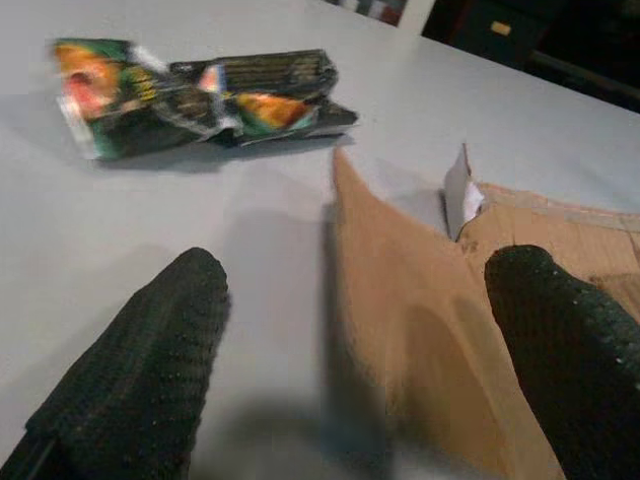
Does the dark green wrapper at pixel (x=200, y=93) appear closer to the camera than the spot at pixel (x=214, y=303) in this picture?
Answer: No.
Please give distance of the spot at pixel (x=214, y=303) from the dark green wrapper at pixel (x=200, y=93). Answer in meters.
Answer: They're about 0.088 m apart.
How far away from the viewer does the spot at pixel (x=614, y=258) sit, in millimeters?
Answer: Close to 188 mm.
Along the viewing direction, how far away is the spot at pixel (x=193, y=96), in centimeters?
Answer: Looks like 14.7 cm.
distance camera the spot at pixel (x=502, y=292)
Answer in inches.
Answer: 3.6 in.
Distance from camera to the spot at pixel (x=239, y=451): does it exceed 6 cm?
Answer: Yes.
